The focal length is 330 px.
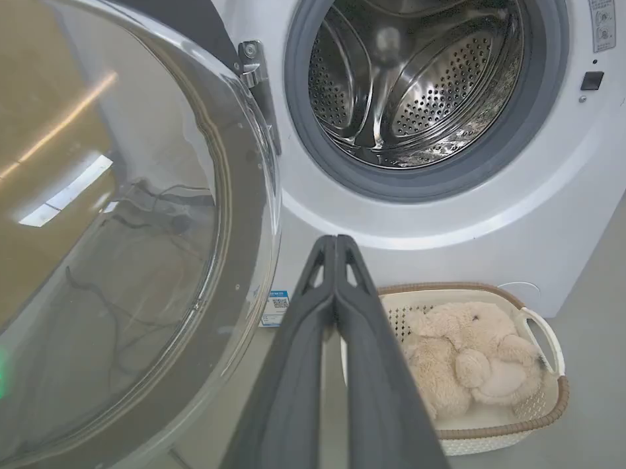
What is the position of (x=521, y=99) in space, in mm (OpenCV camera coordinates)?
(280, -182, 401)

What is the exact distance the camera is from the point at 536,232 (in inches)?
18.96

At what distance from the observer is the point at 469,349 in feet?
1.587

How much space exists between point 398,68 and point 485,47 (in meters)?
0.191

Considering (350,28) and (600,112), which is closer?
(600,112)

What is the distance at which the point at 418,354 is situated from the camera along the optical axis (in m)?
0.515

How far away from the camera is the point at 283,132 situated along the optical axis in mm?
441

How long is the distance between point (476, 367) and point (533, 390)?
8.2cm

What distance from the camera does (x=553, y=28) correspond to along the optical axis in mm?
323

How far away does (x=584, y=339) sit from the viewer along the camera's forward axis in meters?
0.599

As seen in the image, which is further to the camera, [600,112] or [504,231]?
[504,231]

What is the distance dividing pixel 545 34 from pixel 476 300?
410 mm

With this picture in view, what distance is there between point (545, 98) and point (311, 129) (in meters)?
0.304

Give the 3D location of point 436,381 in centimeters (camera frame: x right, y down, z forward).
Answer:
(18.7, 22.4, 47.8)

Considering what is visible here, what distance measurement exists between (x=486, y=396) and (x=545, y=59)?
0.468 metres

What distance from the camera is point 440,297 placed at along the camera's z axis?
0.560 m

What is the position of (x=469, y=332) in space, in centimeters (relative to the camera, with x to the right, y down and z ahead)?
(24.7, 15.7, 49.5)

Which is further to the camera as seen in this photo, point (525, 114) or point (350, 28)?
point (350, 28)

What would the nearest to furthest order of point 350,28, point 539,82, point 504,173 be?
1. point 539,82
2. point 504,173
3. point 350,28

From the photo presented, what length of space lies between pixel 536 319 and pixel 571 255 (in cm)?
13.9

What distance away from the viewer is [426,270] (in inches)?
21.82

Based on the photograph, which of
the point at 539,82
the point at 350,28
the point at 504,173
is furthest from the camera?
the point at 350,28

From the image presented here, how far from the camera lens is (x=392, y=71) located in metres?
0.715
